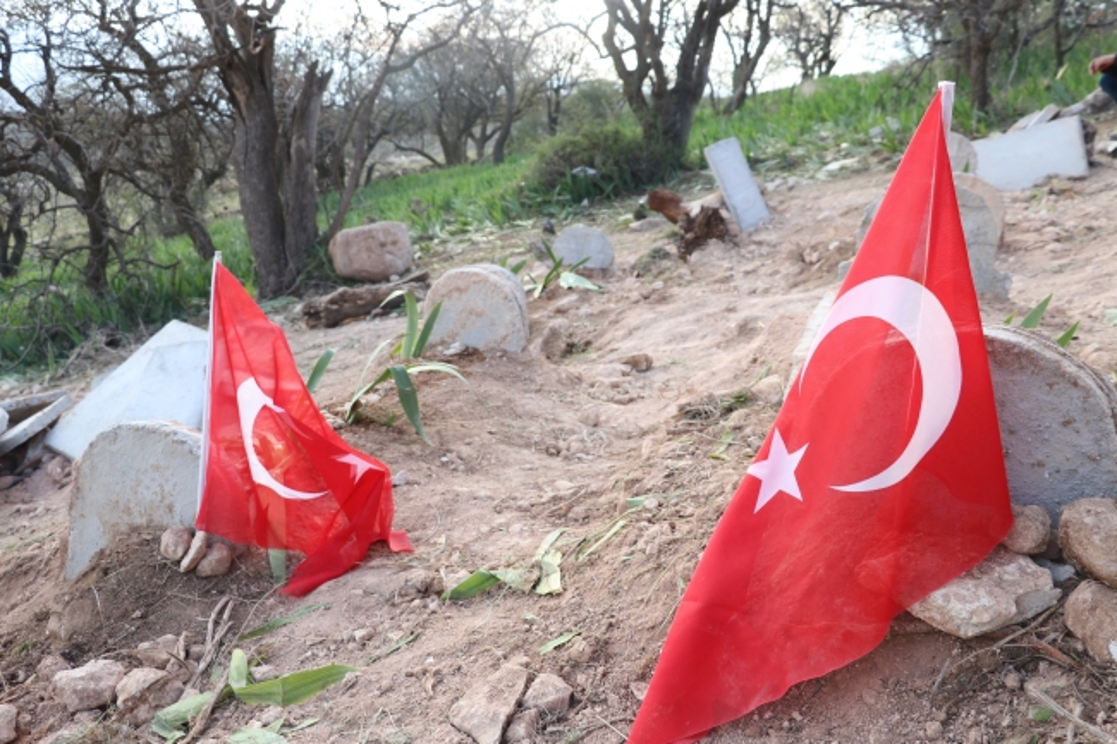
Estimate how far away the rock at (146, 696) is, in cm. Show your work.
Opposite edges: (115, 689), (184, 689)
Real size ≈ 18.7 cm
Size in the image = 184 - 115 = 69 px
Focal length ≈ 880 px
Distance = focal length · real size / size in the image = 880 · 18.7 / 69 = 238.5 cm
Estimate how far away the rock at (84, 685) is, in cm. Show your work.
Opposite edges: (52, 694), (125, 670)
Real size ≈ 21.2 cm
Size in the image = √((125 - 52)² + (694 - 670)²) = 77 px
Distance = focal length · real size / size in the image = 880 · 21.2 / 77 = 242.3 cm
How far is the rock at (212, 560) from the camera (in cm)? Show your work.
Opposite edges: (226, 544), (201, 578)
Real size ≈ 13.7 cm
Size in the image = √((226 - 201)² + (578 - 544)²) = 42 px
Distance = focal length · real size / size in the image = 880 · 13.7 / 42 = 287.0 cm
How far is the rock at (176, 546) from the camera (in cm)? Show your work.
Opposite edges: (176, 525), (176, 562)
Real size ≈ 12.0 cm
Size in the image = 562 - 525 = 37 px
Distance = focal length · real size / size in the image = 880 · 12.0 / 37 = 285.4 cm
